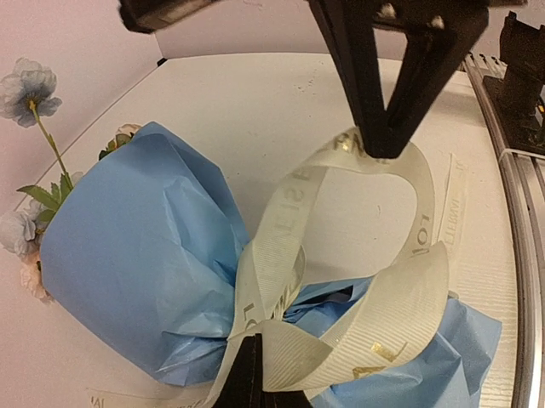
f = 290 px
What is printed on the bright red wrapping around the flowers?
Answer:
The wrapping is blue, with no visible print.
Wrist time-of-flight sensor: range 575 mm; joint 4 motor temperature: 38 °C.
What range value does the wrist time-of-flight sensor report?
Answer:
The wrist time-of-flight sensor reports a range of 575 mm.
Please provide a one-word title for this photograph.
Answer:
Bouquet
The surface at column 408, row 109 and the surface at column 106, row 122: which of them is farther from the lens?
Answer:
surface at column 106, row 122
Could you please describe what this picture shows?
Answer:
A black gripper is positioned at a cream-white lettered ribbon tied around a bouquet in blue wrapping, which lies on a white surface with pale flowers at the left.
